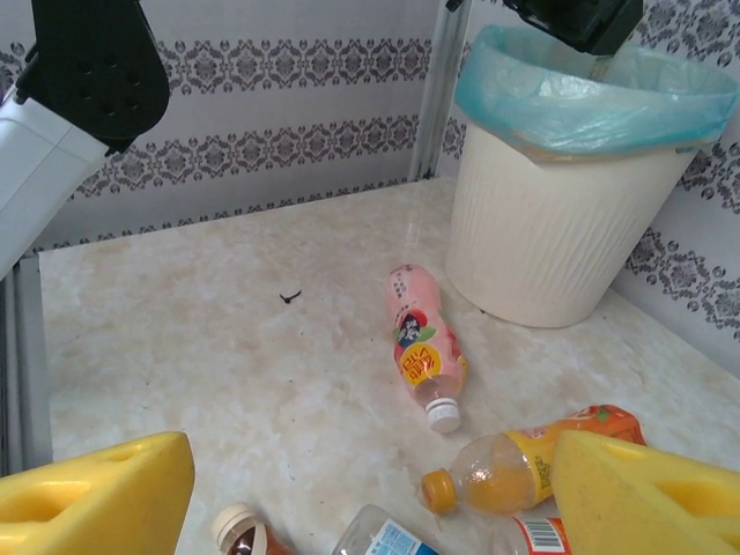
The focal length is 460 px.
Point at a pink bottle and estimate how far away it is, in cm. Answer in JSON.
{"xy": [433, 367], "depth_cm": 43.5}
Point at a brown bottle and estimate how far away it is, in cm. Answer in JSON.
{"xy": [239, 532], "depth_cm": 32.6}
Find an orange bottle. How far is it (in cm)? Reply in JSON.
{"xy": [500, 474], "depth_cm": 36.5}
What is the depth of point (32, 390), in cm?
44.9
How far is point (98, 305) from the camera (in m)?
0.532
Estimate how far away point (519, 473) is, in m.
0.363
